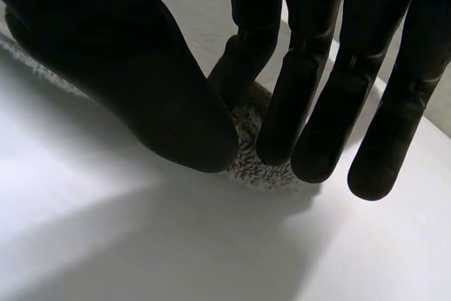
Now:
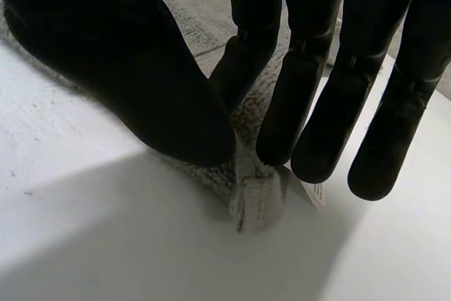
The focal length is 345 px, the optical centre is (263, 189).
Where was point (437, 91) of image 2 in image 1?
[446, 136]
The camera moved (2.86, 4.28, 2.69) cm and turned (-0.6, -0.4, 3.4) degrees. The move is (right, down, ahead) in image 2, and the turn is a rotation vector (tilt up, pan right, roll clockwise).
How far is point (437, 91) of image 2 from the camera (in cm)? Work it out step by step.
Same point in image 1: (446, 136)
Lens distortion: small
Corrected for the turn = (446, 136) rotated by (0.6, 0.4, -3.4) degrees = (446, 121)
Parallax in y = 121 - 91 = 30 px
Pixels from centre = 121 - 189 = -68 px
Depth = (focal length * move down - pixels from centre * move ahead) / parallax = (345 * 4.28 - (-68) * 2.69) / 30 = (1476.6 - (-182.92)) / 30 = 1659.52 / 30 = 55.3 cm
